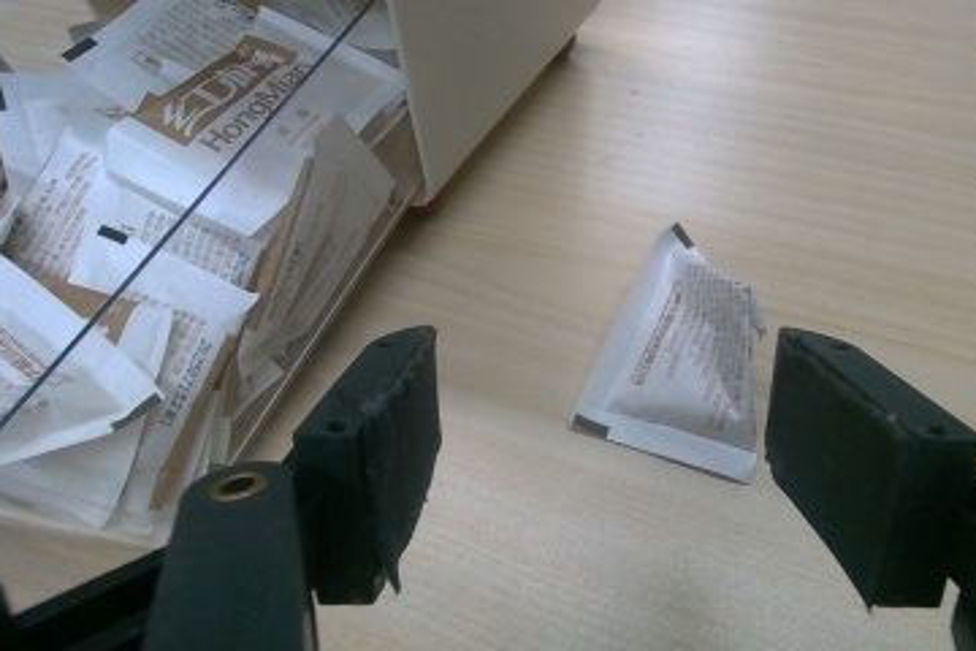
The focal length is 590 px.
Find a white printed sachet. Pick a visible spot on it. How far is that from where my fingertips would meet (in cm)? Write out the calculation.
Where the fingertips would meet: at (596, 359), depth ≈ 11.2 cm
White printed sachet: at (668, 394), depth ≈ 15.9 cm
Forward = object depth - fingertip depth = 15.9 - 11.2 = 4.7 cm
Right of the fingertips ≈ 2.3 cm
Down from the fingertips ≈ 1.2 cm
Distance = √(forward² + right² + down²) = √(4.7² + 2.3² + 1.2²) = 5.4 cm
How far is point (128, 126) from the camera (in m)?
0.145
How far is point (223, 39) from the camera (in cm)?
17.0
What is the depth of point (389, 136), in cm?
16.4
